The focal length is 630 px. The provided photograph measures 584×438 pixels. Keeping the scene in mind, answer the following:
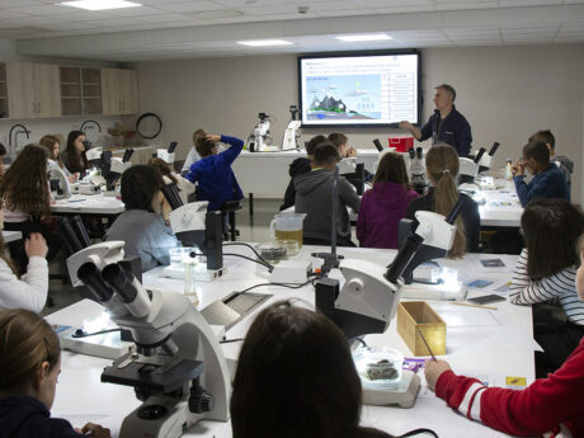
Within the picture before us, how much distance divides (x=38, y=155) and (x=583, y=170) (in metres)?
7.40

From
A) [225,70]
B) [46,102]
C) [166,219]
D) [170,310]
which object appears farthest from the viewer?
[225,70]

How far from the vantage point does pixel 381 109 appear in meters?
9.59

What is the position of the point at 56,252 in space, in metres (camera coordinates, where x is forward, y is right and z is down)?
(5.46, -2.06, 0.29)

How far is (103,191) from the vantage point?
605cm

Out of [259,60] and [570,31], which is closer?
[570,31]

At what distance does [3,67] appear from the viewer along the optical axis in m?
7.93

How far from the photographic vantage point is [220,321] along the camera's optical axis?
2.17 m

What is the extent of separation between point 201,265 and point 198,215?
246 mm

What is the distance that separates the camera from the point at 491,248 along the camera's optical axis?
14.7 ft

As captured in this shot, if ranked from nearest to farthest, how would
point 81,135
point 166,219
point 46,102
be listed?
point 166,219
point 81,135
point 46,102

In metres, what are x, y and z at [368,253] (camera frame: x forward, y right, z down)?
(3.38, 0.41, 0.18)

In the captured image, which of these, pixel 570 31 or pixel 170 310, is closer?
pixel 170 310

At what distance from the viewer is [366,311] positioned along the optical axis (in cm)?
162

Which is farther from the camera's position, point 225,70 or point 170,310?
point 225,70

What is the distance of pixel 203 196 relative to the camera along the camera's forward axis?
218 inches

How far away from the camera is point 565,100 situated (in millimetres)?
8962

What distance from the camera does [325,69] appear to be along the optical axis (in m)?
9.77

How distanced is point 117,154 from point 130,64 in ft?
7.86

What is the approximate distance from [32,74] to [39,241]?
22.6 feet

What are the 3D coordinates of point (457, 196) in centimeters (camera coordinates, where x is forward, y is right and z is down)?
(330, 86, -12)

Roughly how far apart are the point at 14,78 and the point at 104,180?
2.99 metres

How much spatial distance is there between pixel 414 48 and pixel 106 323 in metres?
8.07
